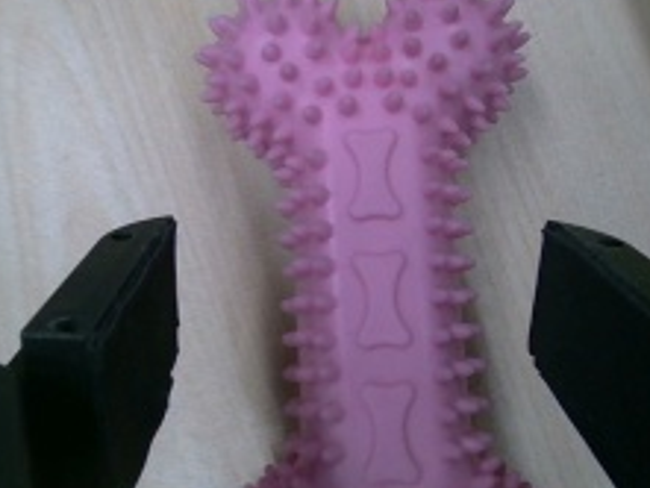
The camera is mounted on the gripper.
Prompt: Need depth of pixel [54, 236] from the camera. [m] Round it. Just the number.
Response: 0.14

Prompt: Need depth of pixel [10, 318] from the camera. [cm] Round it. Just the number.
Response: 13

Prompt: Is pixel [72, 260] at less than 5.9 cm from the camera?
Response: No.

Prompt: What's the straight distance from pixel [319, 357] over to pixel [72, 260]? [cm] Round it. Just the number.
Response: 6

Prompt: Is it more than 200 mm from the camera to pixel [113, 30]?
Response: No.

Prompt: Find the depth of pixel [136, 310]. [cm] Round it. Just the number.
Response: 8

